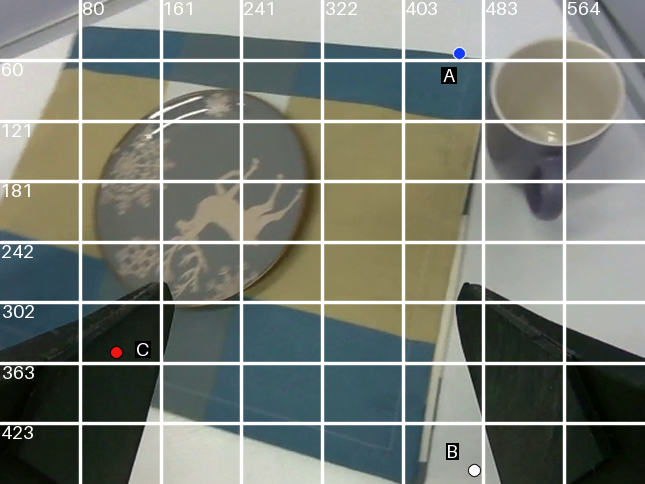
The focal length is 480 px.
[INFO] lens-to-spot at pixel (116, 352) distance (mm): 109
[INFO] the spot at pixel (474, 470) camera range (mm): 348
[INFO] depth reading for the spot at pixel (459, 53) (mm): 438
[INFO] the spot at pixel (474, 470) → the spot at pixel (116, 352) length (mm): 318
